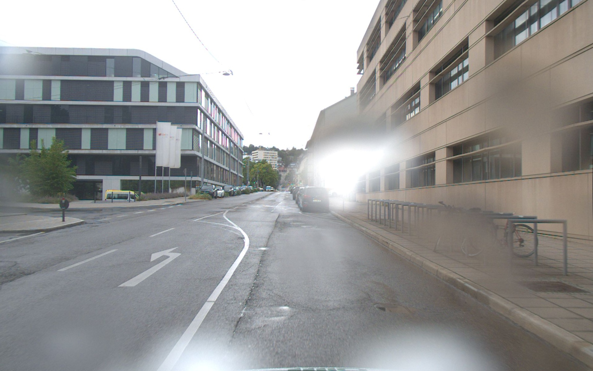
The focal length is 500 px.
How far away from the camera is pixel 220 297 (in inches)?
278

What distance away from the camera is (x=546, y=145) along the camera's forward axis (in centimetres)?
1483

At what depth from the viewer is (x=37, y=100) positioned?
76307 millimetres

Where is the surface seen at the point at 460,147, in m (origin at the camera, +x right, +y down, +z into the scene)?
(7.67, -1.63, 24.02)

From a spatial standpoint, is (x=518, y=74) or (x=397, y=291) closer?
(x=397, y=291)

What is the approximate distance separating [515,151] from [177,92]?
2596 inches

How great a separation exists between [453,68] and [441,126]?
2778mm

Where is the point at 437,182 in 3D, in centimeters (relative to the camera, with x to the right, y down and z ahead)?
(699, 1, 2558)

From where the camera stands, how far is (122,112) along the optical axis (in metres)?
76.6

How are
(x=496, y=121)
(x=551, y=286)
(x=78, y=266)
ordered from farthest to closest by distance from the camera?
1. (x=496, y=121)
2. (x=78, y=266)
3. (x=551, y=286)

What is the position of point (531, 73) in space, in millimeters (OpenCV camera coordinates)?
(7263, -3279, 15733)

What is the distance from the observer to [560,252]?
11.0m

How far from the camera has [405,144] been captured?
32.7 m

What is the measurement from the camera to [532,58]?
620 inches

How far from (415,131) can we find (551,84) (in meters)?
15.6

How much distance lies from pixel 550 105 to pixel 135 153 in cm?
6741

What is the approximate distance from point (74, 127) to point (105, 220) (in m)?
58.1

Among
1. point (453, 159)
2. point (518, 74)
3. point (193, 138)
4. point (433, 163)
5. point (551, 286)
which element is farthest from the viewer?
point (193, 138)

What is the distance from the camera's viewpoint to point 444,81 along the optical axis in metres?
26.7

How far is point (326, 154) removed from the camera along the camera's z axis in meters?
76.9

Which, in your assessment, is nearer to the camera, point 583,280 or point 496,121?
point 583,280

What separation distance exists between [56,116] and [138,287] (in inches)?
3058
